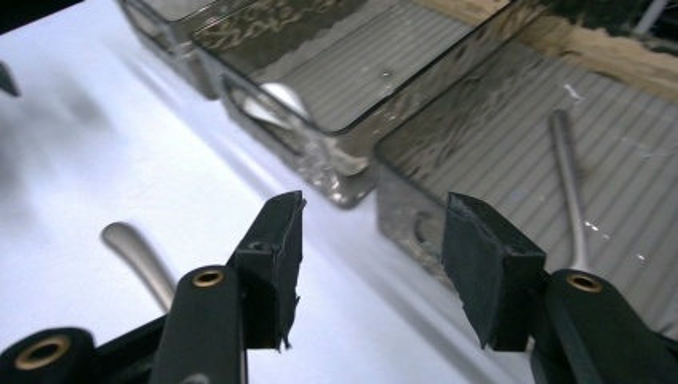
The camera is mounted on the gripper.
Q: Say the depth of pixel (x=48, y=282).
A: ~23.1 centimetres
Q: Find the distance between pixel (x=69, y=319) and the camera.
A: ~21.5 centimetres
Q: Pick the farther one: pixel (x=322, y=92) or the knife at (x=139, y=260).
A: pixel (x=322, y=92)
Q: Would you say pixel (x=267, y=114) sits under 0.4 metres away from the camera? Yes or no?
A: yes
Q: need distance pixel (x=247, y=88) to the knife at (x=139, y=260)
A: ~13.3 centimetres
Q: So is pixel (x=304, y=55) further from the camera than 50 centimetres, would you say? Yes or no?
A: no
